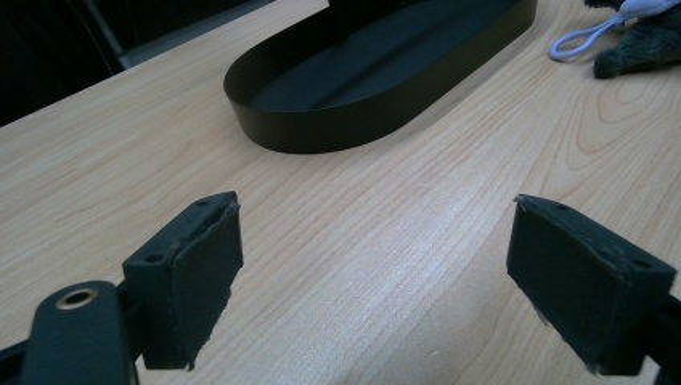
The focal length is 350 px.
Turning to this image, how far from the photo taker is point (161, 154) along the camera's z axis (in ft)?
0.837

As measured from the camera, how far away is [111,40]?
1.049 meters

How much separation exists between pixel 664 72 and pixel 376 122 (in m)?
0.176

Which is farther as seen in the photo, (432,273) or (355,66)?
(355,66)

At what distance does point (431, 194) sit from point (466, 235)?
0.030 m

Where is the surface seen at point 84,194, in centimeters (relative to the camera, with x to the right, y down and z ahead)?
(-17.6, 0.1, 23.7)

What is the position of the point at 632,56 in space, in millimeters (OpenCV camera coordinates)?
(177, -83, 211)

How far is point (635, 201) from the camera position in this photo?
0.492 ft

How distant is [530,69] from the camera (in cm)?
24.0

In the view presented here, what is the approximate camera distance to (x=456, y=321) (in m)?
0.130

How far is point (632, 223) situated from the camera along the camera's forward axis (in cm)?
14.3

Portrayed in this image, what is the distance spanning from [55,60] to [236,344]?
1313 millimetres

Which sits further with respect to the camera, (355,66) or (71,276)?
(355,66)

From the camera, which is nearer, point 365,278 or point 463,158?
point 365,278

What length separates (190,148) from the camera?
0.832 feet

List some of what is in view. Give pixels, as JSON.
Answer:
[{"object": "tray", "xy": [378, 89]}]

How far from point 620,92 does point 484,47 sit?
0.291ft

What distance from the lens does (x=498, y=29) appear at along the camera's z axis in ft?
0.825
